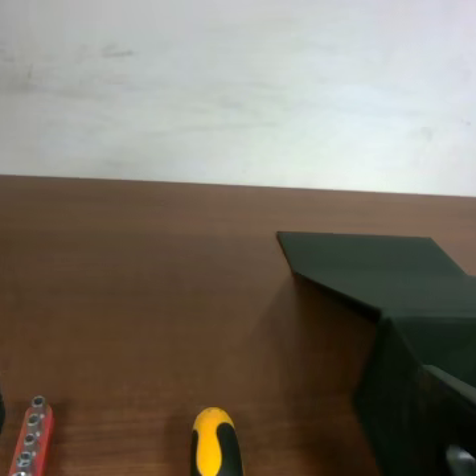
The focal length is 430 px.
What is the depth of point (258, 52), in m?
0.554
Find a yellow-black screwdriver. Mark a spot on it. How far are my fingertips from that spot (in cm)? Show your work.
Where the fingertips would meet: at (204, 391), depth ≈ 9.5 cm
Yellow-black screwdriver: at (216, 451), depth ≈ 23.5 cm
Ahead = object depth - fingertip depth = 23.5 - 9.5 = 14.0 cm
Right of the fingertips ≈ 0.5 cm
Down from the fingertips ≈ 8.3 cm
Distance = √(ahead² + right² + down²) = √(14.0² + 0.5² + 8.3²) = 16.3 cm
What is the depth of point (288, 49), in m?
0.556
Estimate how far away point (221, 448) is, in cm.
23.6
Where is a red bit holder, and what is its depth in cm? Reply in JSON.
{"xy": [37, 429], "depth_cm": 25.3}
